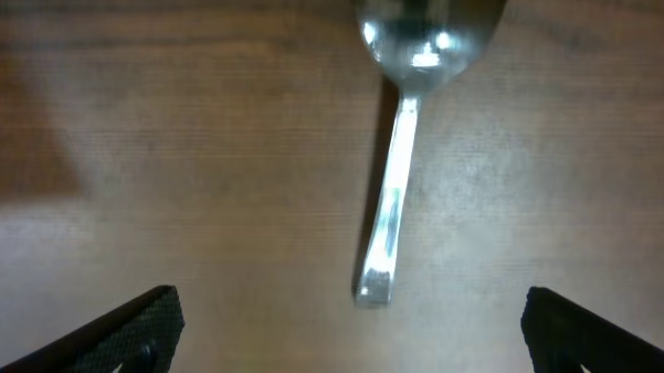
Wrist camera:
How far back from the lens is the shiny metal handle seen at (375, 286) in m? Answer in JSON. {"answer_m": 0.180}
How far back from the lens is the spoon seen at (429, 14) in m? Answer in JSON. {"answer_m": 0.098}
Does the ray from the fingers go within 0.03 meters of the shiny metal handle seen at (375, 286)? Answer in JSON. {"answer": false}
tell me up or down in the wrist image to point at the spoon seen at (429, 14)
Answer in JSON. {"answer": "up"}
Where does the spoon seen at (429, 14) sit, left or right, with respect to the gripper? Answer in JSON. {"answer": "right"}
